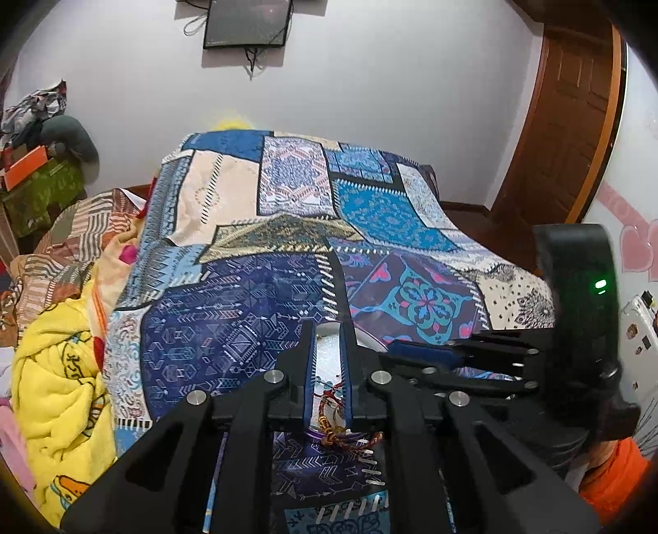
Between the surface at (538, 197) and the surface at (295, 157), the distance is 1.867 meters.
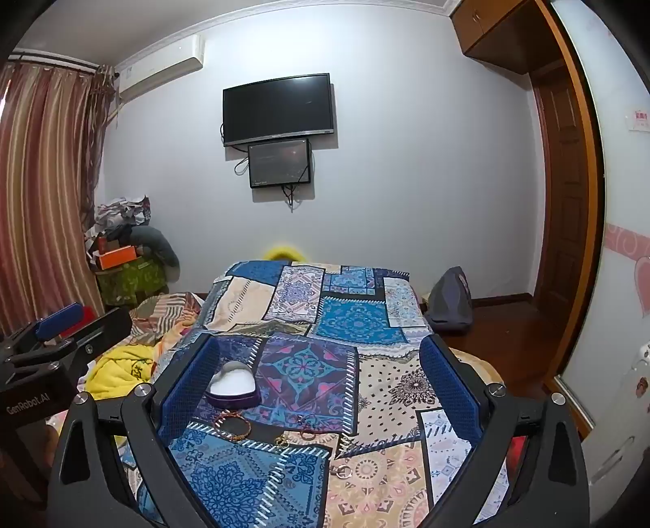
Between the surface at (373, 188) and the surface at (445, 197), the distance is 0.518 meters.
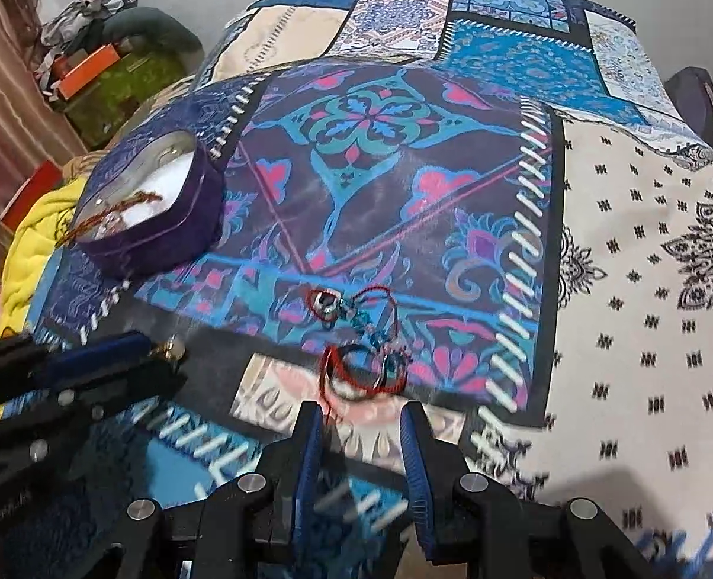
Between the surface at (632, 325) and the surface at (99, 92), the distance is 1.733 meters.
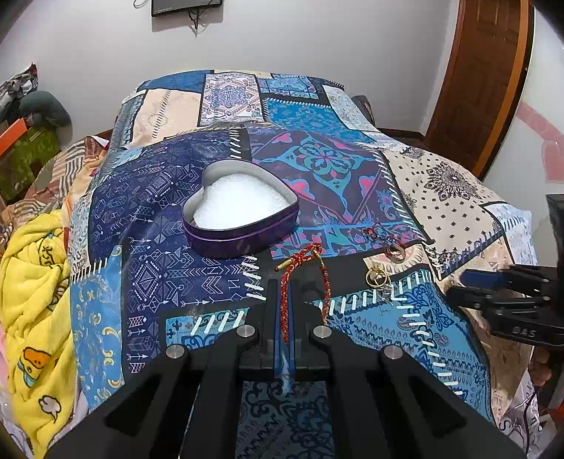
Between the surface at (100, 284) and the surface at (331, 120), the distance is 0.640 meters.
